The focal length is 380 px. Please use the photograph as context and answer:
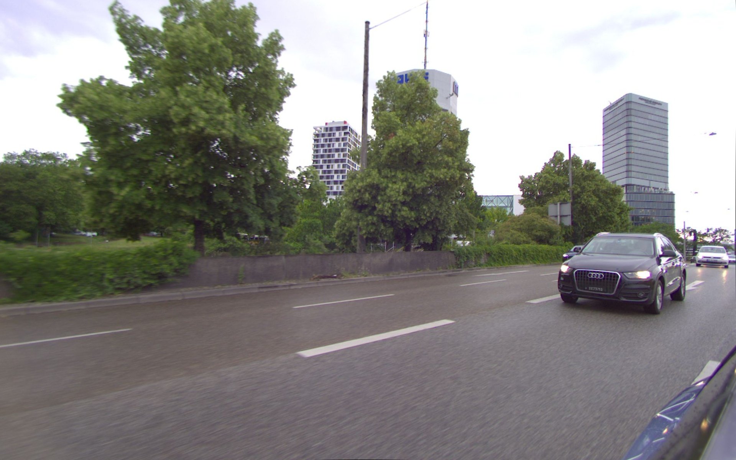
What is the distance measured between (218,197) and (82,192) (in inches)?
124

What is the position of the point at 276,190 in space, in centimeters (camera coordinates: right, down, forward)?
(-332, -130, 1469)

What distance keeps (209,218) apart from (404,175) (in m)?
8.40

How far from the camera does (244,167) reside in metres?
11.1

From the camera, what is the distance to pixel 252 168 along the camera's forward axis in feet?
36.6

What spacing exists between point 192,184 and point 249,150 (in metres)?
2.28

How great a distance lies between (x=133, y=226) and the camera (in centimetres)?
1197

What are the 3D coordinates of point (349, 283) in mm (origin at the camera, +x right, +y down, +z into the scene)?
(-445, 1858, 12730)

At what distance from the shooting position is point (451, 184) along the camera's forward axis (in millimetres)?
17768

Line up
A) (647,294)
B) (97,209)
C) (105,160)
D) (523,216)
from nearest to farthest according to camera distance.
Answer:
1. (647,294)
2. (105,160)
3. (97,209)
4. (523,216)

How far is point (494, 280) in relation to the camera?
13.0 metres

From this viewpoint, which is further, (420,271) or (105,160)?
(420,271)

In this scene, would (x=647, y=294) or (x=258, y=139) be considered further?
(x=258, y=139)

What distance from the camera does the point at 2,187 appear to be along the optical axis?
2803 inches

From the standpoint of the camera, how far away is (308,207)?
60.2 m

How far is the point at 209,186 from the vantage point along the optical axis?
11.9 meters

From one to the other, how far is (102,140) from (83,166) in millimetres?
1058

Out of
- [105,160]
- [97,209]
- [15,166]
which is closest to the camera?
[105,160]

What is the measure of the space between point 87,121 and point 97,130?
64 cm

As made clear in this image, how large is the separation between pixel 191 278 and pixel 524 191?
38.5 m

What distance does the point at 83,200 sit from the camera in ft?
36.7

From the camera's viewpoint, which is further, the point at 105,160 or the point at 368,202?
the point at 368,202

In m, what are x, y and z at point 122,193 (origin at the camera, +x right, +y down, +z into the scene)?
(-5.97, -0.76, 9.44)
